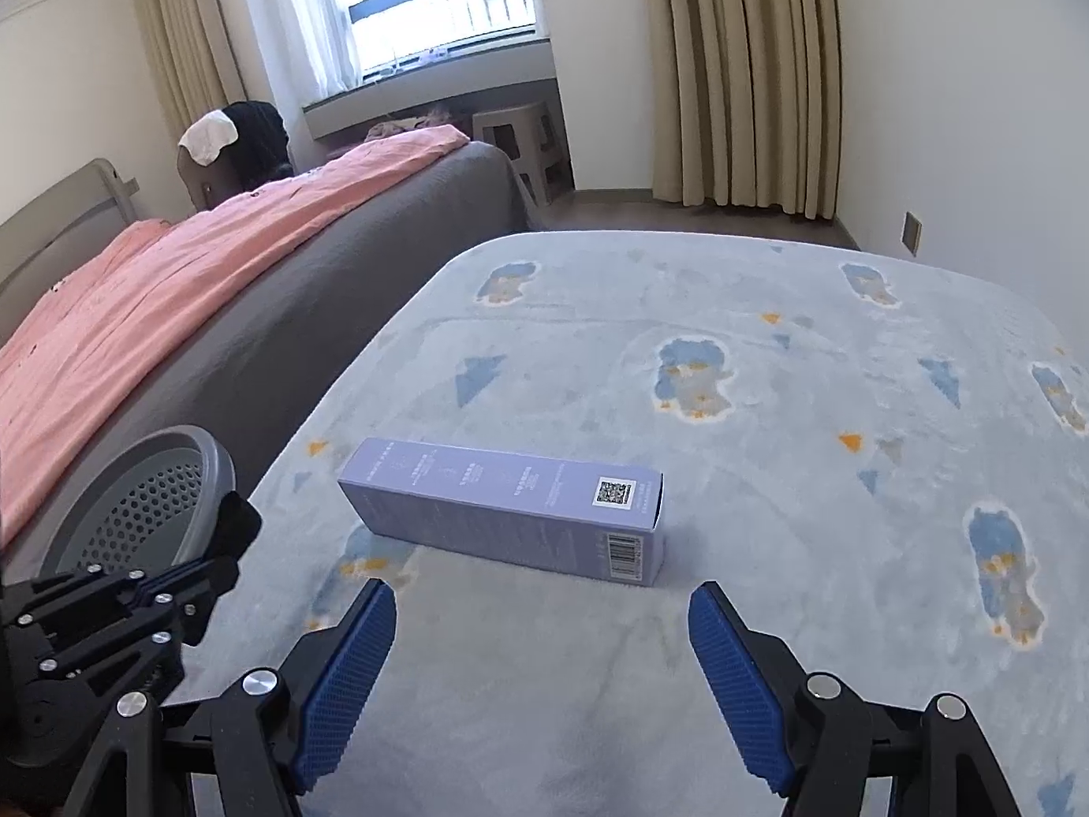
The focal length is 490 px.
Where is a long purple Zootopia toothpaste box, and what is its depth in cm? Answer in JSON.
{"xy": [583, 519], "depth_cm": 18.4}
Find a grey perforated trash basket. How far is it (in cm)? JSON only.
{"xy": [150, 512], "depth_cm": 37.0}
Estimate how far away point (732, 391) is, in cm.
28.2
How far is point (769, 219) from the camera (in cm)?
150.7
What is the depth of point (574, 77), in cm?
142.7
